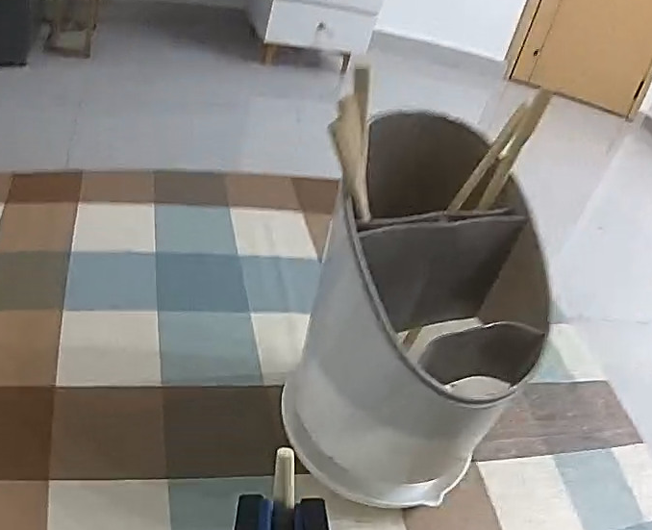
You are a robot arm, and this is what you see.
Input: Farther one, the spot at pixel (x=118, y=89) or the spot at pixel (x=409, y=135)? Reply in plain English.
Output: The spot at pixel (x=118, y=89).
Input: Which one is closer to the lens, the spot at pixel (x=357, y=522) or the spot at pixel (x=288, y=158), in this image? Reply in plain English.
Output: The spot at pixel (x=357, y=522) is closer.
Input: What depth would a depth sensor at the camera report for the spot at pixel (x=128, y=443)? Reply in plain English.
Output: That's 29.3cm.
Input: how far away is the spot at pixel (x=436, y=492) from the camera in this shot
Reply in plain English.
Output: The spot at pixel (x=436, y=492) sits about 29.6cm away.
